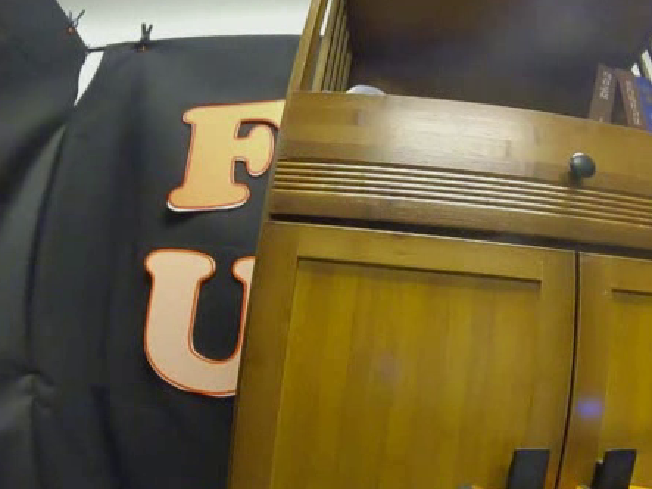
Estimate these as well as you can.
Q: Estimate, in the real 3D scene, the distance from the wooden shoe cabinet at (436, 187) to the round knob at (580, 167).
A: Just about 13.5 centimetres.
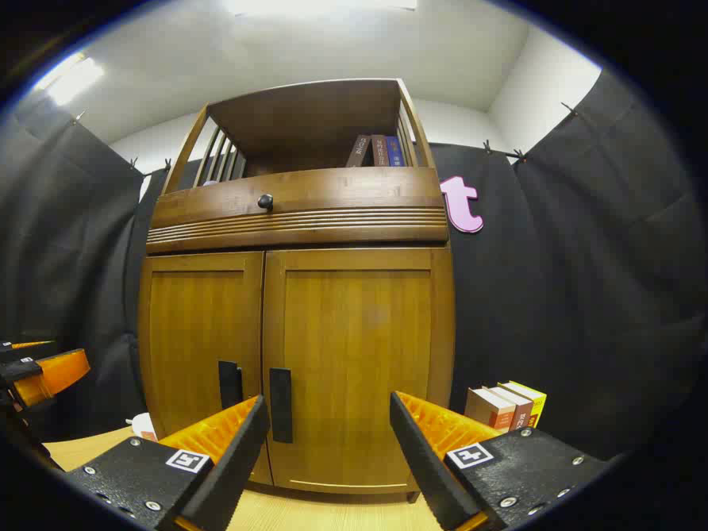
Q: Estimate, in the real 3D scene, the distance from the surface at (355, 125) to the round knob at (265, 201).
A: Just about 56.8 centimetres.
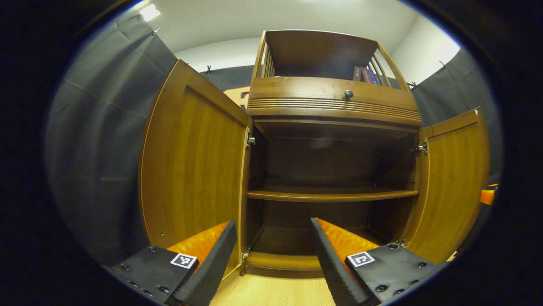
Q: Estimate, in the real 3D scene, the distance from the surface at (279, 103) to the surface at (154, 198).
A: Just about 36.9 centimetres.
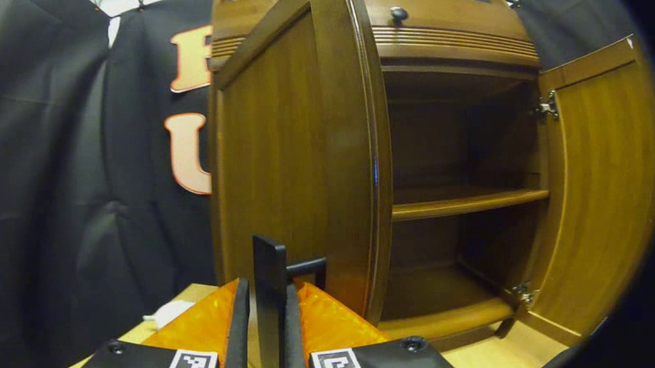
Q: Estimate, in the real 3D scene, the distance from the surface at (409, 4) to the brown wooden double-door shoe cabinet at (450, 51).
A: Just about 10.7 centimetres.
